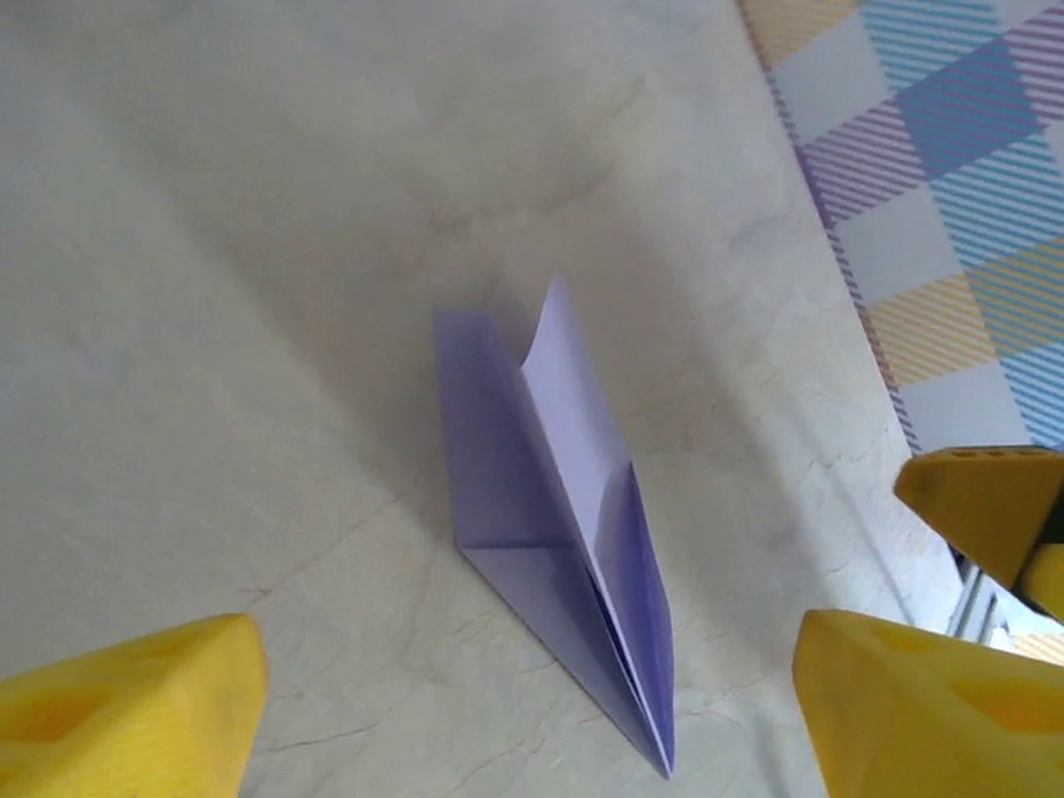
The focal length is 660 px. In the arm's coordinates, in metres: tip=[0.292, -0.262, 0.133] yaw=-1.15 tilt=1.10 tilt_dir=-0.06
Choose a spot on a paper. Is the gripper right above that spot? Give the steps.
Paper: at (552, 527)
Where the gripper would land: (234, 680)
Offset right in the picture: about 0.112 m
Offset up in the picture: about 0.059 m
Picture right, in the arm's axes = (cos(yaw), sin(yaw)) = (cos(-1.15), sin(-1.15)) = (0.408, -0.913)
Picture up, in the arm's axes = (-sin(yaw), cos(yaw)) = (0.913, 0.408)
Move = offset right * picture right + offset up * picture up = 0.112 * (0.408, -0.913) + 0.059 * (0.913, 0.408) = (0.100, -0.078) m
Goal = tip + move = (0.292, -0.262) + (0.100, -0.078) = (0.392, -0.340) m
Distance to move = sqrt(0.100^2 + (-0.078)^2) = 0.127 m
Lined up (within 0.02 m)? 0.127 >= 0.02, so no
